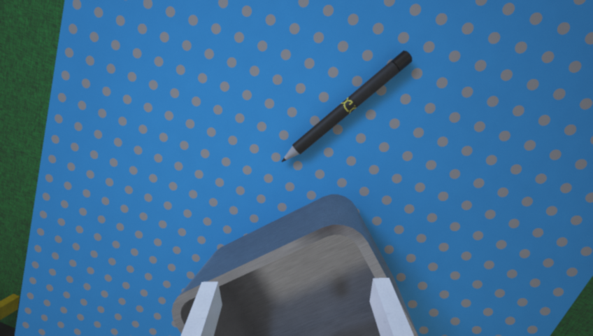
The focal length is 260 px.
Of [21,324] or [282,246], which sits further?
[21,324]

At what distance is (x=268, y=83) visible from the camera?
0.726ft

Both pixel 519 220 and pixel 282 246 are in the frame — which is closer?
pixel 282 246

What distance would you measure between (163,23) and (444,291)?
341 mm

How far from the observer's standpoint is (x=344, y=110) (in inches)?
8.18

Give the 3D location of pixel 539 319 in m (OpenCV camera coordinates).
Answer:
(0.216, 0.135, 0.233)

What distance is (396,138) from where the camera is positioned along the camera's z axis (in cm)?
21.8

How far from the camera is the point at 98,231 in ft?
0.88

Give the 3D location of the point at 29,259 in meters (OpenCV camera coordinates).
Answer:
(-0.291, 0.099, 0.284)

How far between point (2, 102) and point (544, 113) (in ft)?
5.96

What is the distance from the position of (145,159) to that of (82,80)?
0.09 m

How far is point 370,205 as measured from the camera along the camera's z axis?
0.757 ft

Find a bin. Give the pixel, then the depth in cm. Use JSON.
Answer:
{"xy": [298, 279], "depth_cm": 24.9}

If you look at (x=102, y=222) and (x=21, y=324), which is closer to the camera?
(x=102, y=222)

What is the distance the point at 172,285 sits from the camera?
0.885ft

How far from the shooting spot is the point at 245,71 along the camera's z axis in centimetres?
22.2

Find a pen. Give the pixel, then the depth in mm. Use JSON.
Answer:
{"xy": [350, 103], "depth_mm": 206}

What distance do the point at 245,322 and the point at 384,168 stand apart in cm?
19.9

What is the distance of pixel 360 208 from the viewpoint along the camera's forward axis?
23.2 cm
